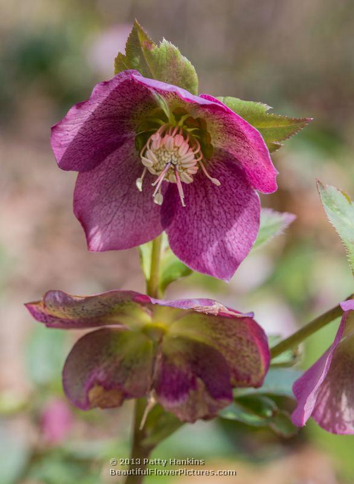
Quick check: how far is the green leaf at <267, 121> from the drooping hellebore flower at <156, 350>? 0.075 m
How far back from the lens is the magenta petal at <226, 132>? 0.256 m
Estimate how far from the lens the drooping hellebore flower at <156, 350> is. 0.274 m
